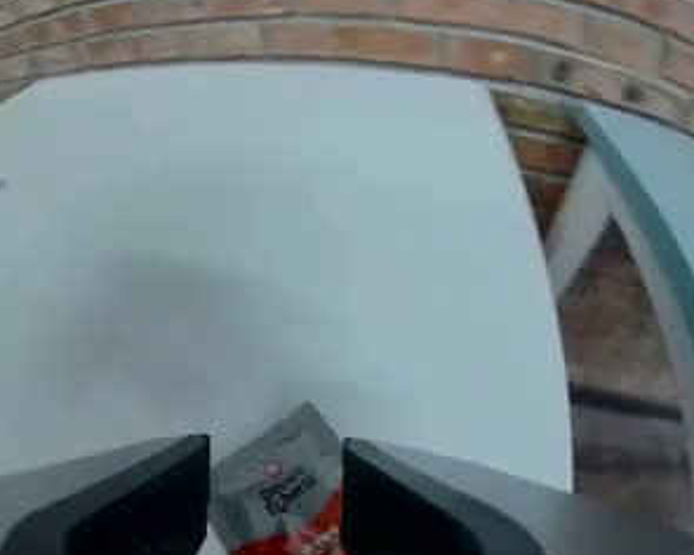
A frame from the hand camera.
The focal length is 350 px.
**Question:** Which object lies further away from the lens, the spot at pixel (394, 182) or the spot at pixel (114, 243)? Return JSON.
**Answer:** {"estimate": "spot at pixel (394, 182)"}

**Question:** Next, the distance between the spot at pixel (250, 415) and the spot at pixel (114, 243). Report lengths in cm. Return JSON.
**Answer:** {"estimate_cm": 15}

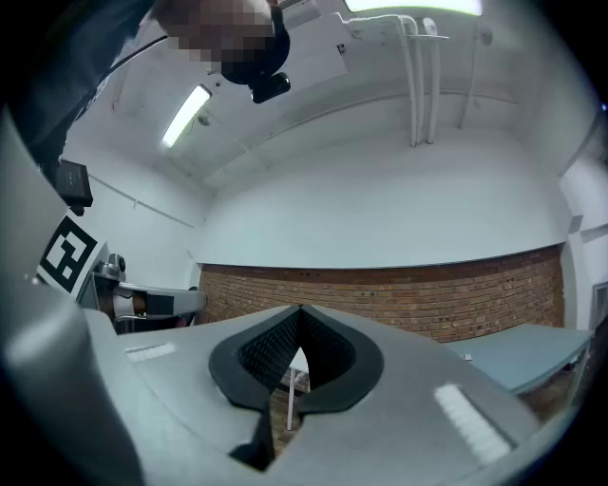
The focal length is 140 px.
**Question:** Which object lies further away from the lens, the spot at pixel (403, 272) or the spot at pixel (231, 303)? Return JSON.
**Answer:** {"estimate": "spot at pixel (231, 303)"}

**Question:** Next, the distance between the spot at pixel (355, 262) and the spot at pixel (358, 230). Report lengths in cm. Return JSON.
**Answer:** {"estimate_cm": 28}

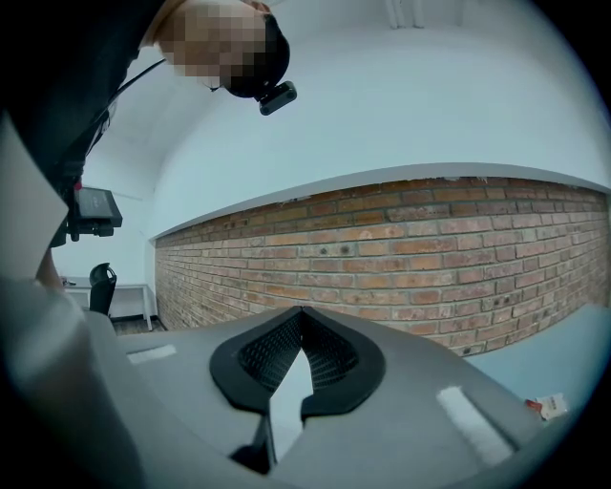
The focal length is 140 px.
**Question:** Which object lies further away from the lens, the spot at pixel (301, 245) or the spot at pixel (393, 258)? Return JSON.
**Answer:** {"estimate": "spot at pixel (301, 245)"}

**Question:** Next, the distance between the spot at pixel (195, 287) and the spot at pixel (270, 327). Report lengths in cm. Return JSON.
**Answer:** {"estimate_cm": 124}

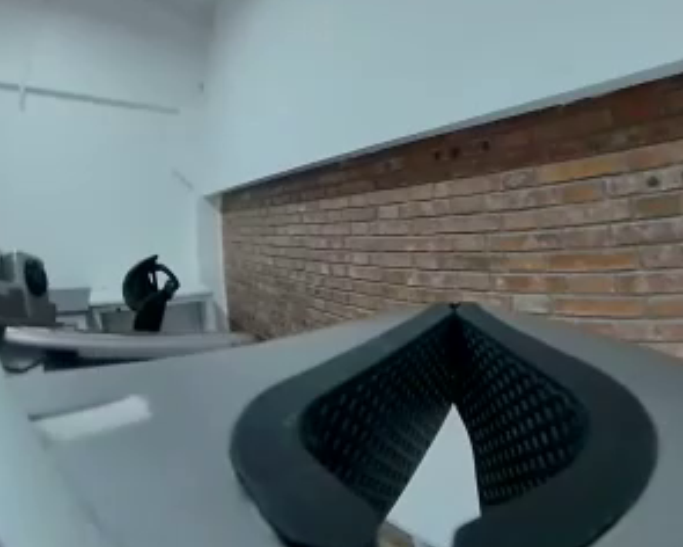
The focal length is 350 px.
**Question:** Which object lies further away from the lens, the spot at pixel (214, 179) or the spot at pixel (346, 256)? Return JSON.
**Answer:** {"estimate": "spot at pixel (214, 179)"}

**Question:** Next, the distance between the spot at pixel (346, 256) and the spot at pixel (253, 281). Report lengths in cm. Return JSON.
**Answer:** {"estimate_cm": 107}

